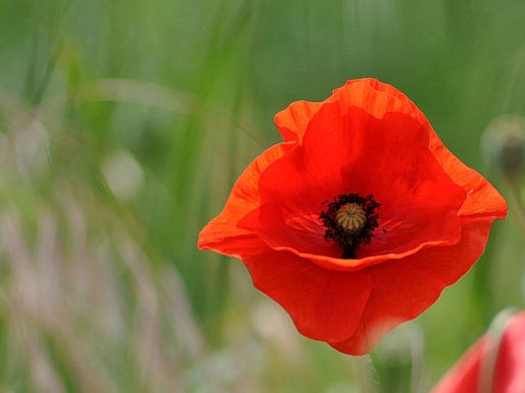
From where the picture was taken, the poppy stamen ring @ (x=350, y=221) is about fifty-two centimetres away.
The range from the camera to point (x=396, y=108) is fifty centimetres.
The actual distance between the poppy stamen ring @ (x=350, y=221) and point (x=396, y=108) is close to three centimetres.
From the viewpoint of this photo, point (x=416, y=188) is fifty-one centimetres away.
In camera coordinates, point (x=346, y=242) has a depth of fifty-two centimetres.
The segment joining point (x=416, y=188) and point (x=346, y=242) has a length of three centimetres.
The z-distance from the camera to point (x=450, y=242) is forty-eight centimetres.
